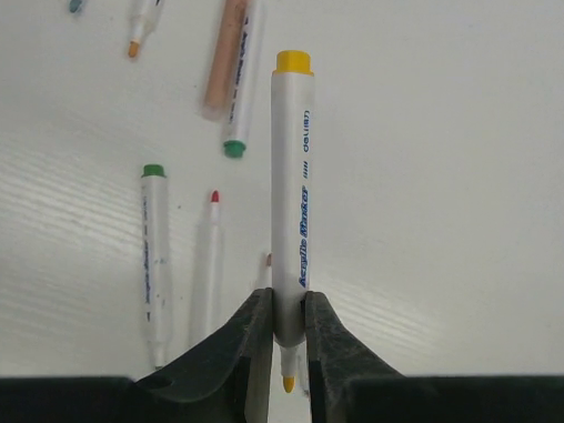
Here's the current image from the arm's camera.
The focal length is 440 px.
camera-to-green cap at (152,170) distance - 23 cm
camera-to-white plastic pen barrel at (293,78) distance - 13 cm
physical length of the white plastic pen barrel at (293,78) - 11 cm
